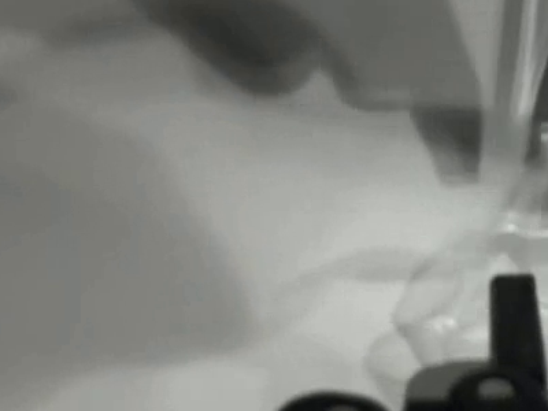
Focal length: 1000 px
Prompt: If you stretched a string from pixel <341, 259> straight to pixel <352, 40>, how long would it be? Use cm. Return JSON.
Response: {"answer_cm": 4.7}

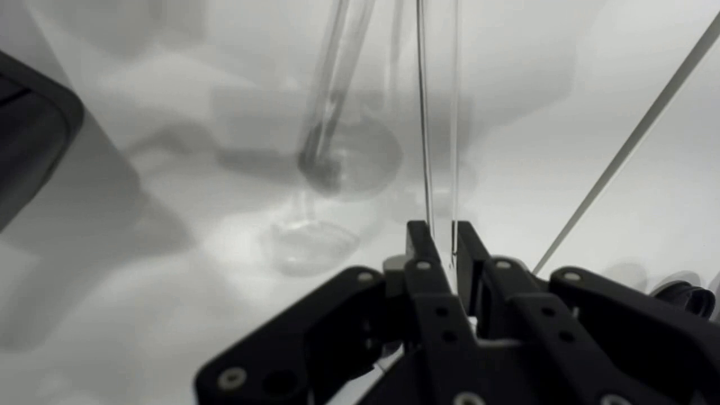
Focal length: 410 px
Prompt: If you stretched a string from pixel <72, 380> straight to pixel <166, 292>, how long would it be? Use cm. Return JSON.
Response: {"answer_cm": 8.0}

